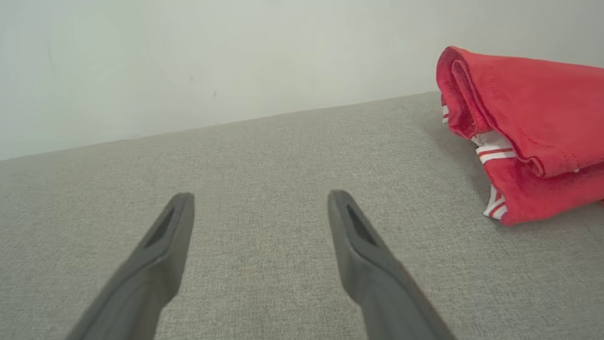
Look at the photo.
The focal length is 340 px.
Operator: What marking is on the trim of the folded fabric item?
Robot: Red and white stripes
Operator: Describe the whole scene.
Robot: A red folded piece of fabric with striped trim lies on a grey textured surface at the right, partly cut off by the edge of the photo. A plain white wall stands behind the surface. Two dark gripper fingers reach in from the bottom, with nothing between them.
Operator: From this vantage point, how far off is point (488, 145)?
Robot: 26.2 cm
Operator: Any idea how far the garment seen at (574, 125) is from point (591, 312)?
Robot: 12.2 cm
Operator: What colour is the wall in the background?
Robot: The wall is white.
